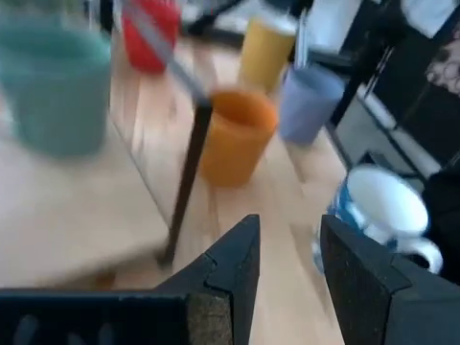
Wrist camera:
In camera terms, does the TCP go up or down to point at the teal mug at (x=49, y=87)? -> up
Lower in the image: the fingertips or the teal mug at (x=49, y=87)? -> the fingertips
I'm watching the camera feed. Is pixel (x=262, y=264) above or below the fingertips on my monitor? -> below
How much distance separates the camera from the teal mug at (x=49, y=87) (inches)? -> 8.9
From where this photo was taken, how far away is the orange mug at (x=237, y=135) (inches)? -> 12.6
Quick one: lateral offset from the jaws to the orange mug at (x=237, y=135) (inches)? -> left: 1.6
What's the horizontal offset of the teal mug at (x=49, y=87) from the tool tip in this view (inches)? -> left: 6.7
